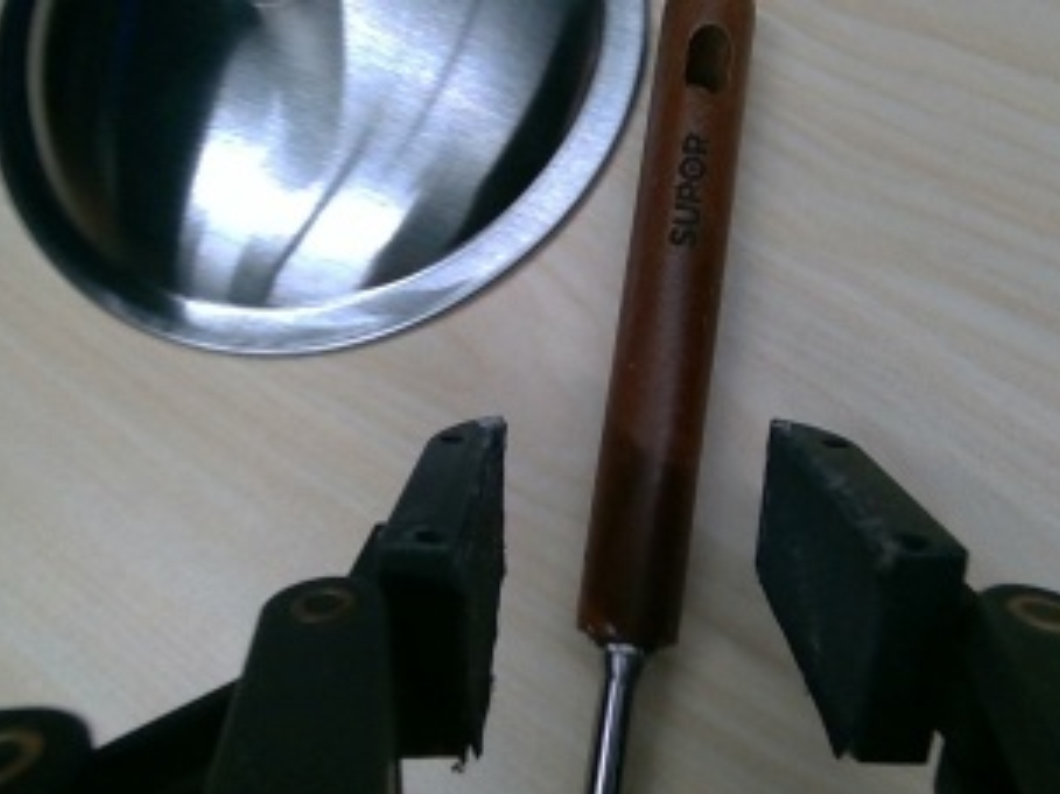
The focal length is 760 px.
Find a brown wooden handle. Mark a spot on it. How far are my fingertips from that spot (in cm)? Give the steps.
Where the fingertips would meet: pixel (618, 463), depth ≈ 11.2 cm
Brown wooden handle: pixel (666, 351), depth ≈ 13.1 cm
Forward = object depth - fingertip depth = 13.1 - 11.2 = 1.9 cm
Right of the fingertips ≈ 1.0 cm
Down from the fingertips ≈ -1.8 cm
Total distance = sqrt(forward^2 + right^2 + down^2) = sqrt(1.9^2 + 1.0^2 + (-1.8)^2) = 2.8 cm
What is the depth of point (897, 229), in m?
0.15
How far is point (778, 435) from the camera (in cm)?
9.7
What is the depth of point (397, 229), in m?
0.16
